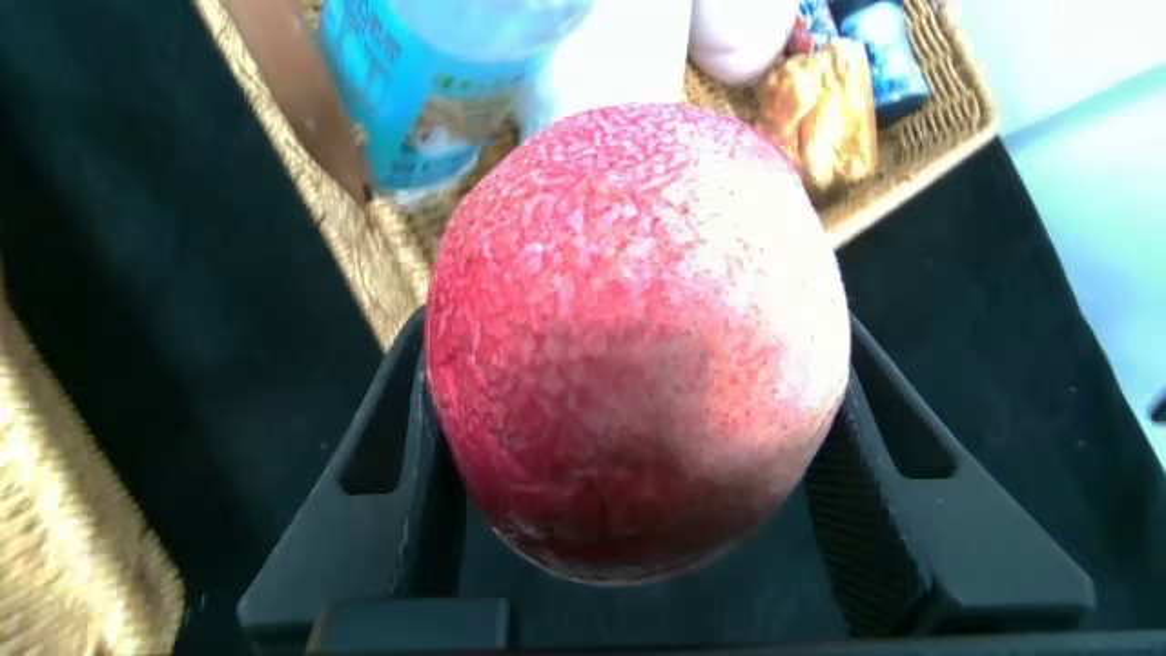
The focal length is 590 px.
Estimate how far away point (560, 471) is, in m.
0.075
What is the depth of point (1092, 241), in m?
0.486
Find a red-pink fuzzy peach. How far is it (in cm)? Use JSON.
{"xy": [636, 338], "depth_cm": 7.2}
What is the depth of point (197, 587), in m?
0.185
